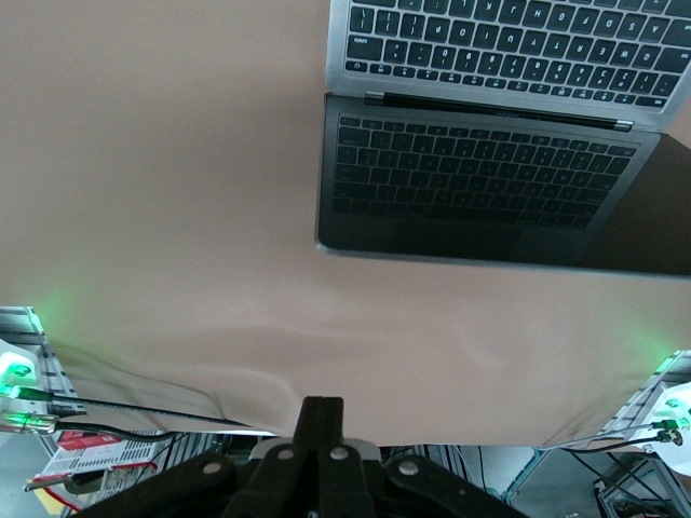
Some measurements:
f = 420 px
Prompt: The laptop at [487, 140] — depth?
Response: ~30.8 centimetres

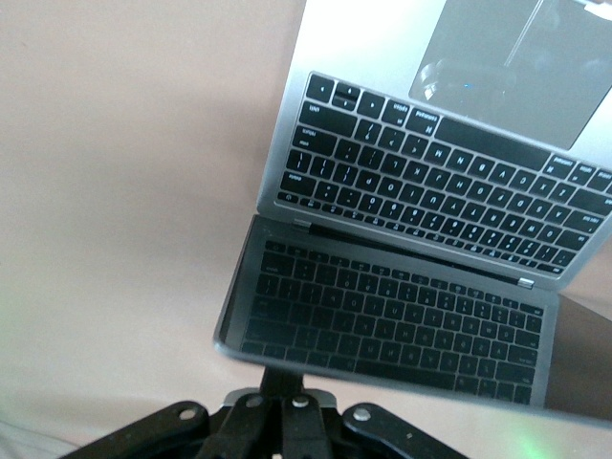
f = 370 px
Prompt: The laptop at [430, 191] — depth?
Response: ~30.1 centimetres

